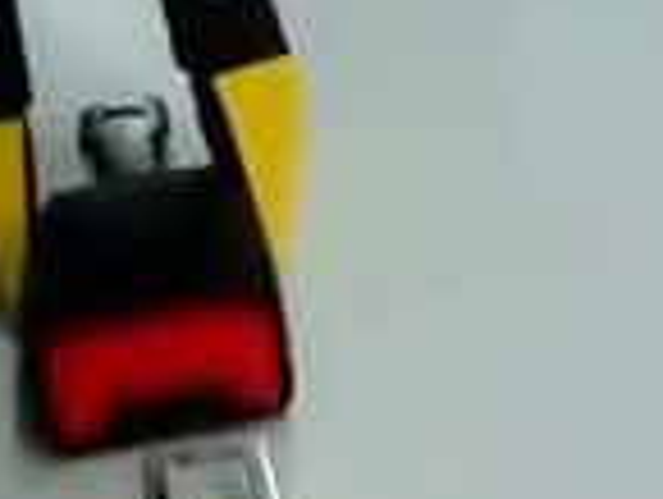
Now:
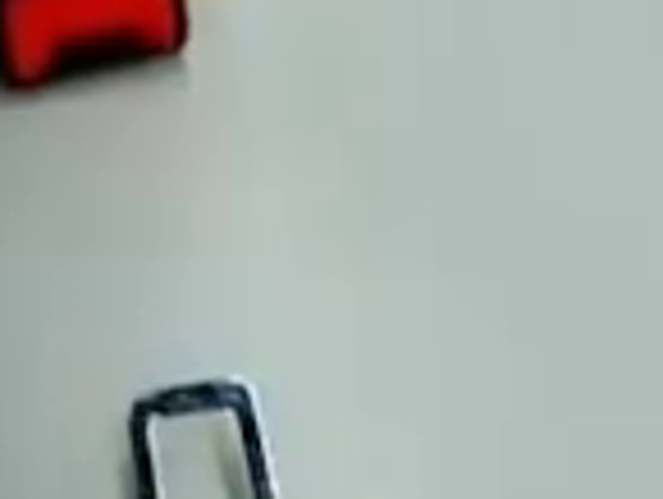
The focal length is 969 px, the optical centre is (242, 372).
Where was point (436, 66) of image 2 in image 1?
[584, 399]
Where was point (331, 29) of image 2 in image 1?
[453, 344]
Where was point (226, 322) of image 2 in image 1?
out of view
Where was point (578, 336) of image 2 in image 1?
out of view
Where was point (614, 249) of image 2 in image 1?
out of view
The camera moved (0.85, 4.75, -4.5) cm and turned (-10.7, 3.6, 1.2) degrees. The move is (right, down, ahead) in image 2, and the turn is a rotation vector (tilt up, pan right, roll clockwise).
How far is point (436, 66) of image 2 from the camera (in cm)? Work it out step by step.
Match in image 1: (584, 399)
Lens distortion: too large to triangulate
Estimated depth ~ 24.1 cm
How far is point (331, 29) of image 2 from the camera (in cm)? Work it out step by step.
Match in image 1: (453, 344)
Lens distortion: too large to triangulate
Estimated depth ~ 25.4 cm
